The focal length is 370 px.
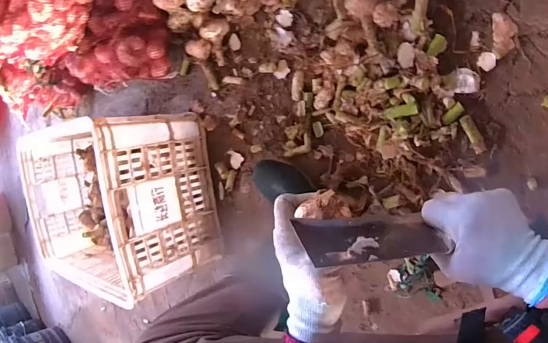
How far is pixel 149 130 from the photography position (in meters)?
0.676

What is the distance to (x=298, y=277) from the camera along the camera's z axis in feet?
0.943

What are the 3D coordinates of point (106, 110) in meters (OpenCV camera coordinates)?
(-0.535, -0.167, 1.052)

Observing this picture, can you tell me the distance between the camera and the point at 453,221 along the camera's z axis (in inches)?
11.04

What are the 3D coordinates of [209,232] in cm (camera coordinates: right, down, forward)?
(-14.8, 13.9, 82.0)

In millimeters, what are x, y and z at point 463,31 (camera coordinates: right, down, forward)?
(299, -220, 495)

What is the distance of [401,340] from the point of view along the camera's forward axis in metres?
0.346

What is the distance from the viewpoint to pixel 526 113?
0.463 meters

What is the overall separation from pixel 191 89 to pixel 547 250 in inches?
29.61

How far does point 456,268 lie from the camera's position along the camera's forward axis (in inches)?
11.11

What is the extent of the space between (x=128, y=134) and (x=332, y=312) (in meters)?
0.491

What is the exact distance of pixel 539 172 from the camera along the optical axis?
0.465 m

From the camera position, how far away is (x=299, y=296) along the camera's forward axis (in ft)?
0.954

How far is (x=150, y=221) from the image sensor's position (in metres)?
0.669

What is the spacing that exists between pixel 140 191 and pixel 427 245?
1.711 feet

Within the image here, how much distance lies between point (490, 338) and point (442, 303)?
0.278 m

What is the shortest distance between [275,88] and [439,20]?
32.8 centimetres
